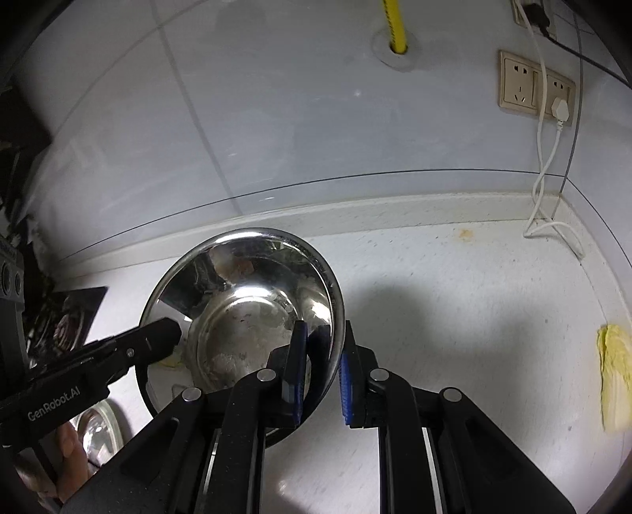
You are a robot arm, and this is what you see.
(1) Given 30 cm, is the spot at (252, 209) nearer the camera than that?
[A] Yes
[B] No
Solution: B
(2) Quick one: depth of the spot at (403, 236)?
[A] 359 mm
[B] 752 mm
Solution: A
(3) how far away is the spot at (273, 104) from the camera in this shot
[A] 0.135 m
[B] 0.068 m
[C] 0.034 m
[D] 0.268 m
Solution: D
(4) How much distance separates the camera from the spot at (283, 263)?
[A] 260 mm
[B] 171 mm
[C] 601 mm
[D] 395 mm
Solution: B
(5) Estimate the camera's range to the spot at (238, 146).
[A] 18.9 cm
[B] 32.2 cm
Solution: B
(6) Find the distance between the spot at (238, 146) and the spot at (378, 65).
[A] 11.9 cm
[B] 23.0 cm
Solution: B
